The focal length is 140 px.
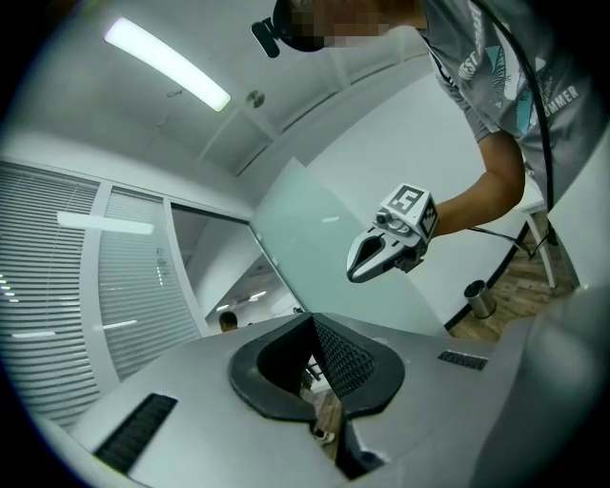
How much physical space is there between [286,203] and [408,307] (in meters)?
1.559

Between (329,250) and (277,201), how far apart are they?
2.439 feet

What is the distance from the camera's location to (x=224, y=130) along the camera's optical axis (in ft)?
5.436

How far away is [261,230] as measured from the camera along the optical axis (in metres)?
1.591

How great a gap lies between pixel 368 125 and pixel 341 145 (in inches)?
18.56

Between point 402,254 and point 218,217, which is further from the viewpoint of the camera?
point 218,217

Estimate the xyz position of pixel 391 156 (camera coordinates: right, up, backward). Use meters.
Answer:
(0.993, 1.015, -1.395)

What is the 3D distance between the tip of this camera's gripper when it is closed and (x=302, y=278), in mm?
1347

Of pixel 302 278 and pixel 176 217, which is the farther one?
pixel 176 217

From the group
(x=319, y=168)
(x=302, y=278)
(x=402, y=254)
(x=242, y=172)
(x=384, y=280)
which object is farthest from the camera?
(x=242, y=172)

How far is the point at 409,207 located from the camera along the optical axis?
0.201 meters

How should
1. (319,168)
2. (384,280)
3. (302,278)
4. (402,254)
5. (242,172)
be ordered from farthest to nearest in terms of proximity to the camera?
(242,172) > (319,168) > (302,278) > (384,280) > (402,254)

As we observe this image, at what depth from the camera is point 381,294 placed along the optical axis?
1175mm

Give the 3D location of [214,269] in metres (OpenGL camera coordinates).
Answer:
(-1.689, -0.483, -2.374)

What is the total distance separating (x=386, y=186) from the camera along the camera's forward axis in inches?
56.31

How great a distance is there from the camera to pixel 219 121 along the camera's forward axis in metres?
1.504

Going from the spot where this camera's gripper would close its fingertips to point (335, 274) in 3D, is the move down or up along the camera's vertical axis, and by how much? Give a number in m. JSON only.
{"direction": "down", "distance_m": 0.231}

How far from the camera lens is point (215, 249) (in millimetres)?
2360

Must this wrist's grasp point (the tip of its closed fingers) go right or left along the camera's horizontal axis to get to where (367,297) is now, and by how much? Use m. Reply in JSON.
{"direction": "right", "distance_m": 0.550}

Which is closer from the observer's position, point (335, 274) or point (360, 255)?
point (360, 255)

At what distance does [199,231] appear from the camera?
258.3 cm

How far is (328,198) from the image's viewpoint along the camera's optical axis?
126.3 centimetres

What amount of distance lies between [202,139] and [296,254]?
2166mm

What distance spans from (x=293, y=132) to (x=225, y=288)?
286.3 centimetres

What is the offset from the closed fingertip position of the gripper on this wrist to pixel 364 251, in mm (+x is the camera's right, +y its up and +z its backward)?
(104, 38, -157)

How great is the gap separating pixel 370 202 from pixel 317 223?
2.281 feet

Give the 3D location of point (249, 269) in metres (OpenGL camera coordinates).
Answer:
(-0.838, -0.383, -2.006)
